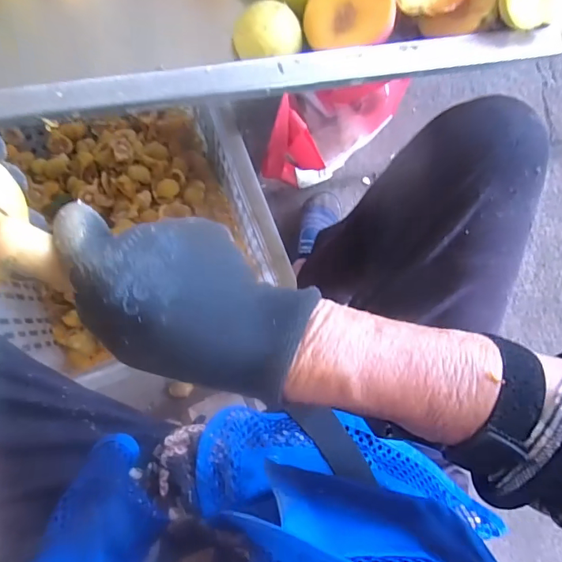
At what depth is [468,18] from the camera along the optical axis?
385 mm

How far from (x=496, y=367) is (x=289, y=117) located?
42.8 cm

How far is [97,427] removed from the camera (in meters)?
0.371

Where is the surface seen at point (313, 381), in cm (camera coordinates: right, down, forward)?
(1.5, 4.8, 20.3)

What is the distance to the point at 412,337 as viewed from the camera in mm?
222

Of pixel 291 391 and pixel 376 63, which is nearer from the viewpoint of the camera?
pixel 291 391

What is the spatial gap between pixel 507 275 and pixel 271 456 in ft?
0.789

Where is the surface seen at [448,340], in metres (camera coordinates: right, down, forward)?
(0.084, 0.031, 0.224)

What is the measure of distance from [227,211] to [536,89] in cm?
67.3

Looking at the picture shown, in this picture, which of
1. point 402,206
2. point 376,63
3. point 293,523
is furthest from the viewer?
point 402,206

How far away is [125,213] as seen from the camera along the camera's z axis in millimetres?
660

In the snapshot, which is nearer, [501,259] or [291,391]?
[291,391]

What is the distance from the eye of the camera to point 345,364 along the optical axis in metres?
0.205

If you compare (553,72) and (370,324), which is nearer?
(370,324)

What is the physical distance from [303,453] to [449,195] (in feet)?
0.779

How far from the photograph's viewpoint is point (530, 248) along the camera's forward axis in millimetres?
881

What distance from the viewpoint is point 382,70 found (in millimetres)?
353

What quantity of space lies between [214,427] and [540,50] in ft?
1.313

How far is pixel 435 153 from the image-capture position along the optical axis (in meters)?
0.391

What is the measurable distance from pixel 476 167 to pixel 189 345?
28.5cm

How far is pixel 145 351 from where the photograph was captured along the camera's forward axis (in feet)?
0.670

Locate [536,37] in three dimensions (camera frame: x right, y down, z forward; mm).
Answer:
(203, -192, 379)

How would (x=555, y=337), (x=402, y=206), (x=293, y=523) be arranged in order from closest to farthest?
(x=293, y=523)
(x=402, y=206)
(x=555, y=337)
